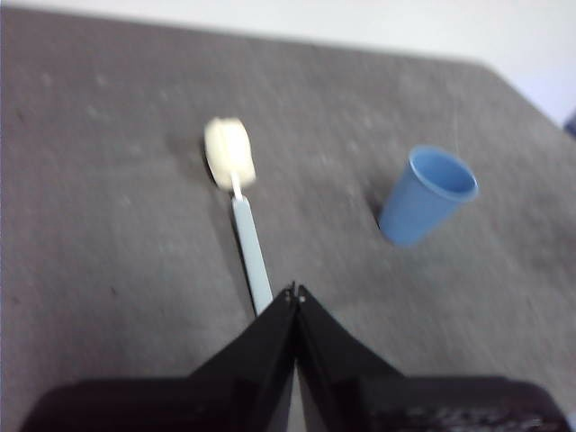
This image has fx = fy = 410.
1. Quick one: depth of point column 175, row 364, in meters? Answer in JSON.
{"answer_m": 0.340}
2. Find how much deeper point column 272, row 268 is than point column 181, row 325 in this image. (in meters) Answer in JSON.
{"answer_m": 0.074}
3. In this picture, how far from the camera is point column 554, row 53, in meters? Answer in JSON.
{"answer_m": 1.171}
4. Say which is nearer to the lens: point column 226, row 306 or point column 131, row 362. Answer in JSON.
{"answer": "point column 131, row 362"}
